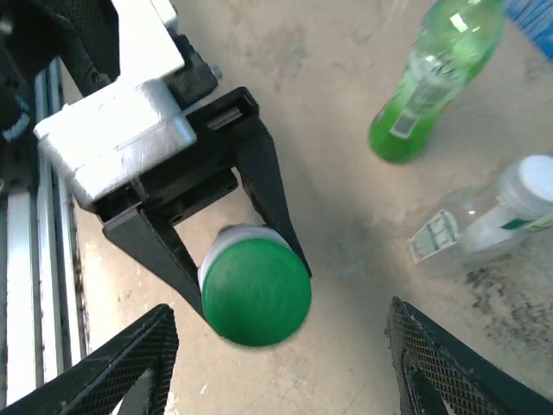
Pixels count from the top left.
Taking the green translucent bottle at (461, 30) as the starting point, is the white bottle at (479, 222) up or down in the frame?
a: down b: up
a: down
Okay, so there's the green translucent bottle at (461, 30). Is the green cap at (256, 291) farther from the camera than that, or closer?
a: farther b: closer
b: closer
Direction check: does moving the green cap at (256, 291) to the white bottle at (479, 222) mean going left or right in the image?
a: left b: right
b: right
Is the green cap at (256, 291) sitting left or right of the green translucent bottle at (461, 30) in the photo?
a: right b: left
b: left
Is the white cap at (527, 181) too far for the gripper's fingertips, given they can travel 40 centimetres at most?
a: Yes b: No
b: No
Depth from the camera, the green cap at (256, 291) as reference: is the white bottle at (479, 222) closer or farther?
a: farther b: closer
a: farther
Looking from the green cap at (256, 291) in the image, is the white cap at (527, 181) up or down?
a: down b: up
b: up
